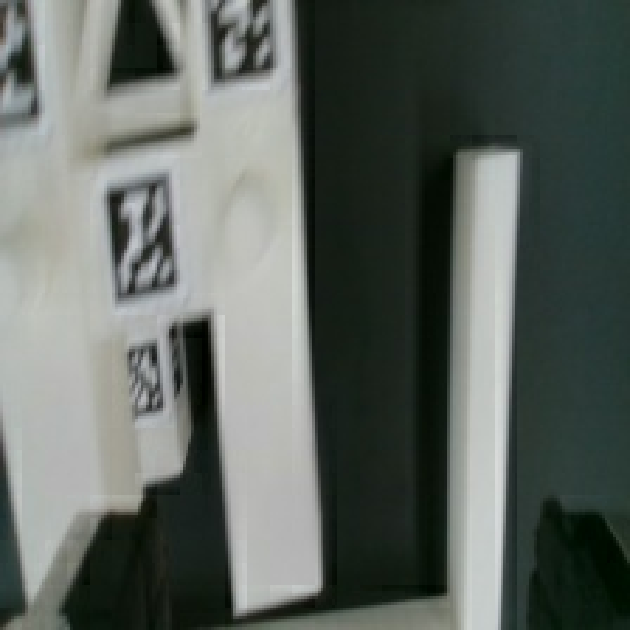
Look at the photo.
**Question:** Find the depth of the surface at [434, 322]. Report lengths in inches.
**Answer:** Roughly 9.9 inches

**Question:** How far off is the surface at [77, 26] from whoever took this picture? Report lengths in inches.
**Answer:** Roughly 5.4 inches

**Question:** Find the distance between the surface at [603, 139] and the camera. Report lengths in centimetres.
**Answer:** Roughly 24.2 centimetres

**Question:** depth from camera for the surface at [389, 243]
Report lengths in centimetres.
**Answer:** Roughly 24.4 centimetres

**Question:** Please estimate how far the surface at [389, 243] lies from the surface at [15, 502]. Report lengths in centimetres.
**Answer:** Roughly 17.9 centimetres

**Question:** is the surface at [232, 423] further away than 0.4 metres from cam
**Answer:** Nope

